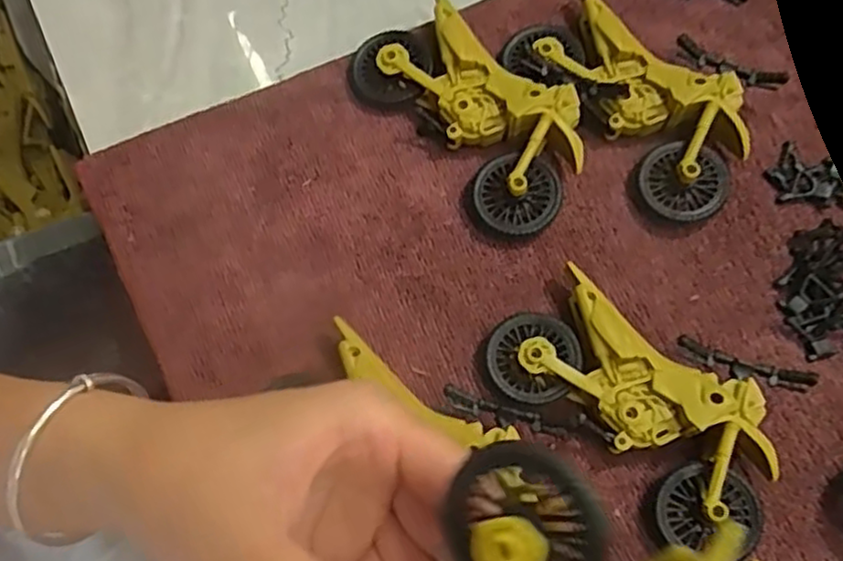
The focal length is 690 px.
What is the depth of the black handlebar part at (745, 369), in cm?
26.2
